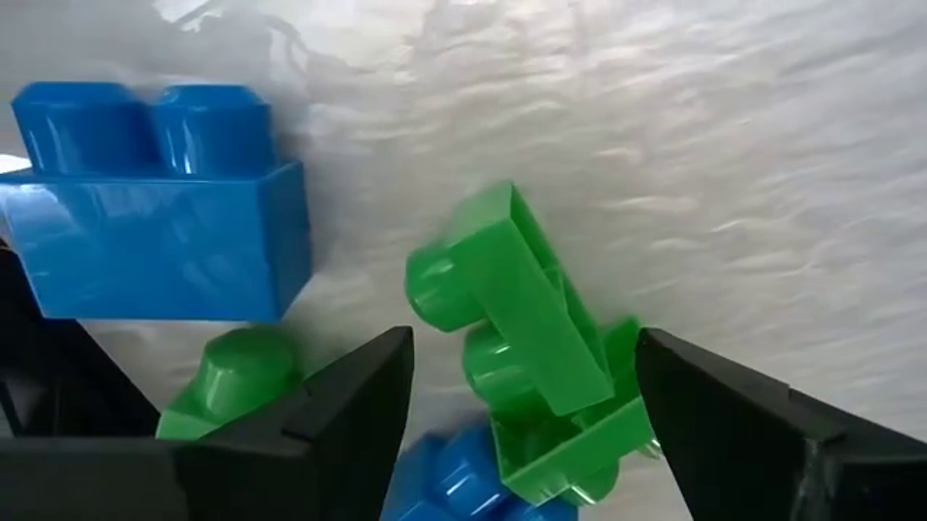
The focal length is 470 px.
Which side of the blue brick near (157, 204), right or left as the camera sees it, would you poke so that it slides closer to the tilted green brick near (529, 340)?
left
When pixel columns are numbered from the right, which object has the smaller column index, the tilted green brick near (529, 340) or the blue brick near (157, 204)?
the tilted green brick
